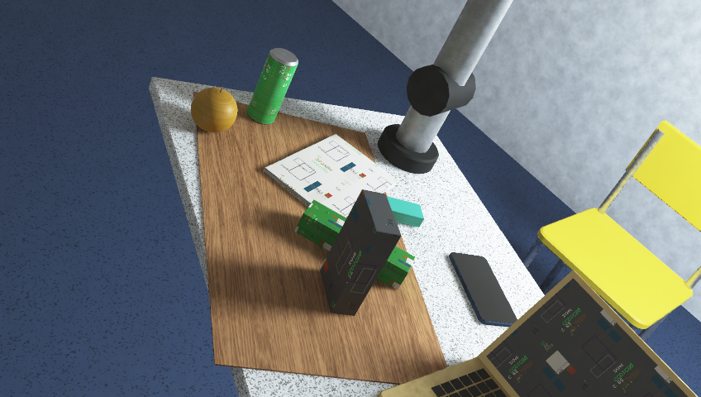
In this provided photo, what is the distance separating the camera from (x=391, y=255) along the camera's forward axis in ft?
3.962

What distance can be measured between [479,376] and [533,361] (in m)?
0.079

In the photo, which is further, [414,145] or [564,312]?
[414,145]

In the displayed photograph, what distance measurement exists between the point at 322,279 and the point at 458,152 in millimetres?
2649

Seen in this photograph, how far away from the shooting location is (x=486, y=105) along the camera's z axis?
156.24 inches

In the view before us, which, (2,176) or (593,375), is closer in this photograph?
(593,375)

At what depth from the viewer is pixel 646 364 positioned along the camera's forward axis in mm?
1050

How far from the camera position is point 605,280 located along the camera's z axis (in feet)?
7.981

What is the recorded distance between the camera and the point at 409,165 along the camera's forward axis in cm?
149.2

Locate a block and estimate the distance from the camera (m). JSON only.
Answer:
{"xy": [406, 212], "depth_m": 1.350}

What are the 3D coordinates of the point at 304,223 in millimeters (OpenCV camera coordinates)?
(-70, 39, 1210)

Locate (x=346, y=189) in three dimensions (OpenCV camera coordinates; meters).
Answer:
(-0.006, -0.015, 1.354)

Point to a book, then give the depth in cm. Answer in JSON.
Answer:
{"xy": [330, 174], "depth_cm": 136.9}

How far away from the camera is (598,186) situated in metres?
3.630

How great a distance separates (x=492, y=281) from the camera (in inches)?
52.07

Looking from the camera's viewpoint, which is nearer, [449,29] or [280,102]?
[280,102]

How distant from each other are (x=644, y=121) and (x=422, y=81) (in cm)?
231.6

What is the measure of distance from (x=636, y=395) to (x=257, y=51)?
2937mm

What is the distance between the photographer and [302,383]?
0.997 meters
